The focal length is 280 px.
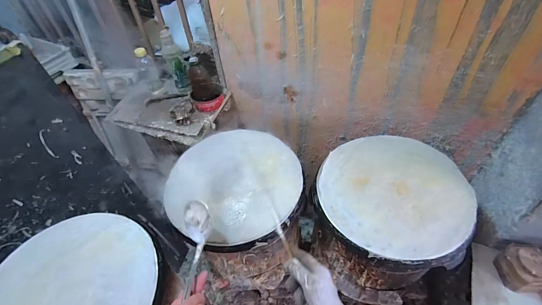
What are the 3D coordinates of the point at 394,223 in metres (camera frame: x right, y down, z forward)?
(0.299, 0.173, 0.679)

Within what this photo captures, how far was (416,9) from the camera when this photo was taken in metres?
0.714

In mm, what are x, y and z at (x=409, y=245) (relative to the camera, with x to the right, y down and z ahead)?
(320, 215, 644)

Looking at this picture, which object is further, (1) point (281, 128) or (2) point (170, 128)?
(1) point (281, 128)

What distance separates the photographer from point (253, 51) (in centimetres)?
101.4

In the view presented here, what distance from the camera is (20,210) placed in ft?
2.661

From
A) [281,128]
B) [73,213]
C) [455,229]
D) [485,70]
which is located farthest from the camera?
[281,128]

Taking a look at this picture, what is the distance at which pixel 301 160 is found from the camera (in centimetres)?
136.6

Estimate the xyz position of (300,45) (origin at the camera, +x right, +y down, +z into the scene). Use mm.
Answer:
(95, -348, 914)

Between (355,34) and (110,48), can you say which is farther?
(110,48)

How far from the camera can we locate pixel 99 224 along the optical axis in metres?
0.728

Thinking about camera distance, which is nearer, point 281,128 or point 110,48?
point 281,128

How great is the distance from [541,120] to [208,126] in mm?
981

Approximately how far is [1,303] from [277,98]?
0.963 m

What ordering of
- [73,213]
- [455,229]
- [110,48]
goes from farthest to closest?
1. [110,48]
2. [73,213]
3. [455,229]

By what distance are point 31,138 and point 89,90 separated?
2.205 feet

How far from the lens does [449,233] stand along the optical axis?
0.653 meters

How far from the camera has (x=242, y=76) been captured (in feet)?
3.664

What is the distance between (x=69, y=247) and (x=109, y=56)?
3.590ft

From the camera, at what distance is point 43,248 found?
679 mm

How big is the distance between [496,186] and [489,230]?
0.134m

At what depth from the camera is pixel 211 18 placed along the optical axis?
977 mm

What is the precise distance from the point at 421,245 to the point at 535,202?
0.295 meters
